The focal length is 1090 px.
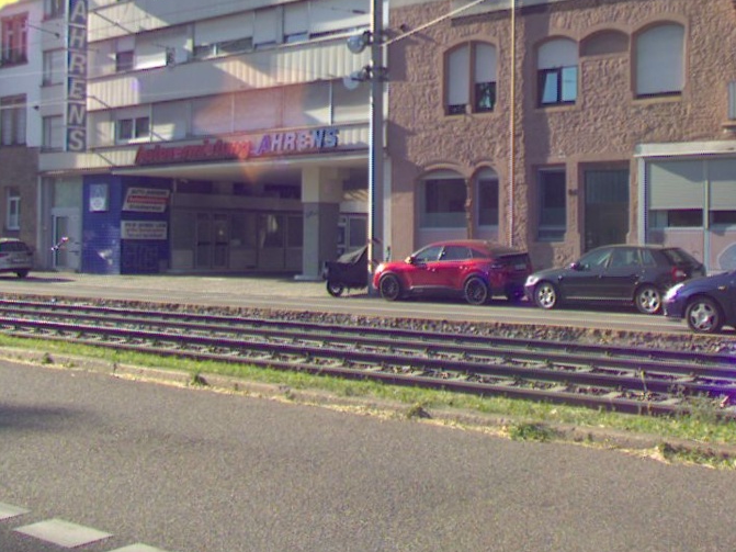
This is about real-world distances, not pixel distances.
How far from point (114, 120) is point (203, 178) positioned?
4.61 meters

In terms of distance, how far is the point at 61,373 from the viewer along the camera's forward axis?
35.7 feet

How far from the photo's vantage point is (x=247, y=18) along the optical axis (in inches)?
1502

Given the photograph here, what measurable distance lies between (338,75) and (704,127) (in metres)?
12.6

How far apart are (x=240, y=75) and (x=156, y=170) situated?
5.50 m

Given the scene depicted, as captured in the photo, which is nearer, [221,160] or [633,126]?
[633,126]

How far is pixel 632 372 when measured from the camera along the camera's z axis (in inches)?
510

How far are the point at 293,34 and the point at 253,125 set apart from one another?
3.46 metres

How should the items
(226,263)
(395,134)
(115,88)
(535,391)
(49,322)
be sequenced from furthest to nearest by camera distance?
(226,263)
(115,88)
(395,134)
(49,322)
(535,391)

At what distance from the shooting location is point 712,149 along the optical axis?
26.9m

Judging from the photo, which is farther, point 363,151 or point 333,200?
point 333,200

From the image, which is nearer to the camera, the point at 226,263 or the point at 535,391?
the point at 535,391

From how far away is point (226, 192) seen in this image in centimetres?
4771

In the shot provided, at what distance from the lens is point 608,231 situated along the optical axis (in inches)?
1140

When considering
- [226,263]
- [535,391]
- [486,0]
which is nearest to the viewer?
[535,391]

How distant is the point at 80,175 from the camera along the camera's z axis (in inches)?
1765

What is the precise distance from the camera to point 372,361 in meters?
13.6

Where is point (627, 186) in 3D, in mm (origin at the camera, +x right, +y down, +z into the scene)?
(6806, -2304, 28587)

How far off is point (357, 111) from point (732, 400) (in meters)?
25.4

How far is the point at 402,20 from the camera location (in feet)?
109

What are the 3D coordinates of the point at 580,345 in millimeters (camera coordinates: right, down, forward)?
(3106, 967, 16113)

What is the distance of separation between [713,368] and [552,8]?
1920cm

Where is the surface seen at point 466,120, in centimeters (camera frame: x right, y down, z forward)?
(288, -443, 3175)
